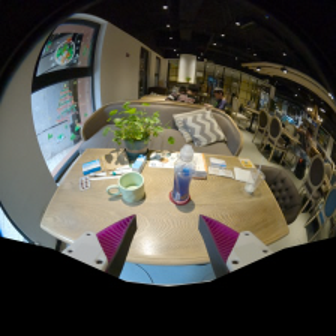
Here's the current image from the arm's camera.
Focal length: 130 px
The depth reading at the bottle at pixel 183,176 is 40.4 cm.
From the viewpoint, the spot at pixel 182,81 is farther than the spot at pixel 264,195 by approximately 381.9 cm.
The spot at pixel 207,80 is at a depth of 487.2 cm.
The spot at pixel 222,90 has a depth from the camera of 231.4 cm.
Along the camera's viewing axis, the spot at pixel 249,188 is 56.5 cm out.
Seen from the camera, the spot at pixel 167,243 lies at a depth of 37.4 cm.
